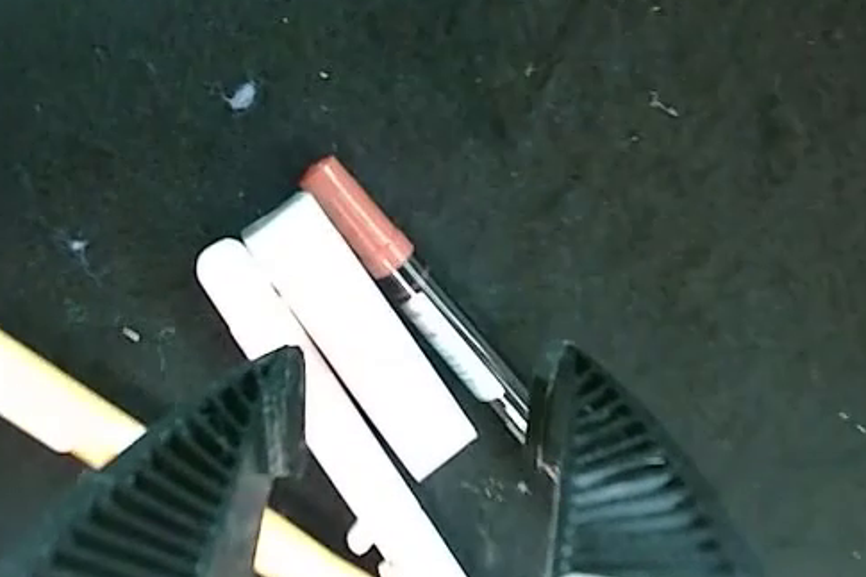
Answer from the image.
Please report the distance between the lens and the red cap.
[a] 172 millimetres
[b] 270 millimetres
[c] 109 millimetres
Answer:
a
How broad is the white eraser, in millimetres?
Answer:
17 millimetres
Measure how far the white pen seen at [347, 449] and the white eraser seen at [356, 342] are from each other. (Unit: millimetres)
Answer:
23 millimetres
